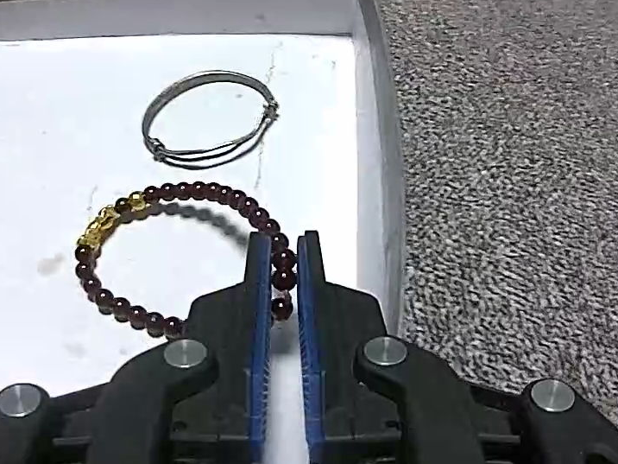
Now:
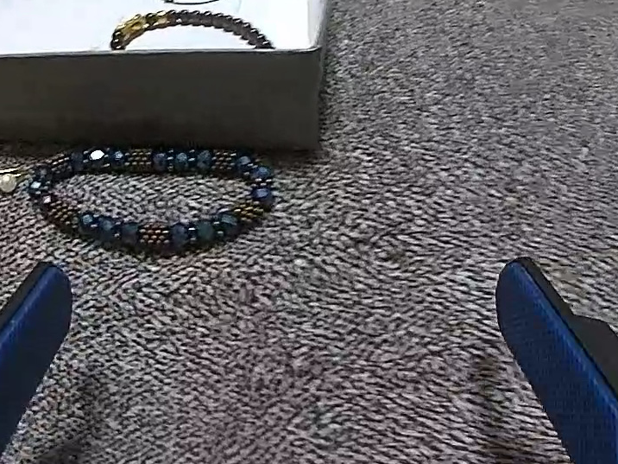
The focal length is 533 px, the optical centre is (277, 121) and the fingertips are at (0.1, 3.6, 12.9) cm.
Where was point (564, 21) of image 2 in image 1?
out of view
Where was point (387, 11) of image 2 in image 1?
[471, 198]
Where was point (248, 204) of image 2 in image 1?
out of view
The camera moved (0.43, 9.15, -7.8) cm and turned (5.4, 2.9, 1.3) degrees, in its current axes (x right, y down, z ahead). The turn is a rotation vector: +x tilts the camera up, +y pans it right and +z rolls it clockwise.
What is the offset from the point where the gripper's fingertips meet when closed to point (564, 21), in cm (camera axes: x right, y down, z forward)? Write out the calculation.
Match in image 1: out of view, so can't triangulate
Estimated depth: about 23.9 cm
Right of the camera: about 14.6 cm
Down from the camera: about -5.1 cm
From the fingertips = (right, down, depth) - fingertips = (14.6, -5.1, 23.9) - (0.1, 3.6, 12.9) = (14.5, -8.7, 11.0) cm
If I closed now, would that point be between the fingertips? no
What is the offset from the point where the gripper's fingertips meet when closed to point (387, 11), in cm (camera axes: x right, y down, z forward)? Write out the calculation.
Match in image 1: (471, 198)
Lens distortion: small
Without the rotation = (471, 198) rotated by (-5.4, -2.9, -1.3) degrees = (446, 244)
Shift in y = 244 - 11 = 233 px
Pixels from centre = 244 - 121 = 123 px
Depth = (focal length * move down - pixels from centre * move ahead) / shift = (533 * 9.15 - 123 * (-7.8)) / 233 = (4876.95 - (-959.4)) / 233 = 5836.35 / 233 = 25.0 cm
Right of the camera: about 5.3 cm
Down from the camera: about -5.3 cm
From the fingertips = (right, down, depth) - fingertips = (5.3, -5.3, 25.0) - (0.1, 3.6, 12.9) = (5.2, -8.9, 12.1) cm
If I closed now, would that point be between the fingertips? no
